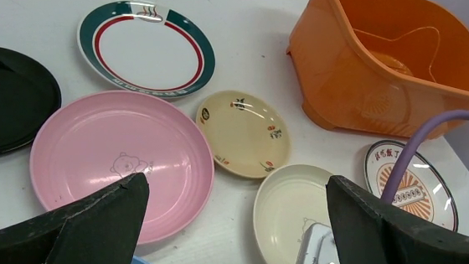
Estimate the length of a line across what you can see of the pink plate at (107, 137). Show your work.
Actual size ≈ 20.1 cm
Edge pixels: (39, 131), (209, 193)
Apparent size = sqrt((209 - 39)^2 + (193 - 131)^2) = 181 px
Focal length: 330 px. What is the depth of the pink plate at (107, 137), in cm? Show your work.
Distance = focal length * actual size / apparent size = 330 * 20.1 / 181 = 36.6 cm
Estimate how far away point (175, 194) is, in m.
0.404
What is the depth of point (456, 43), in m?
0.696
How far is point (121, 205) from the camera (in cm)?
12.0
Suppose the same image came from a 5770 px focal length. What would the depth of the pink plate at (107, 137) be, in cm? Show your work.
Distance = focal length * actual size / apparent size = 5770 * 20.1 / 181 = 640.8 cm
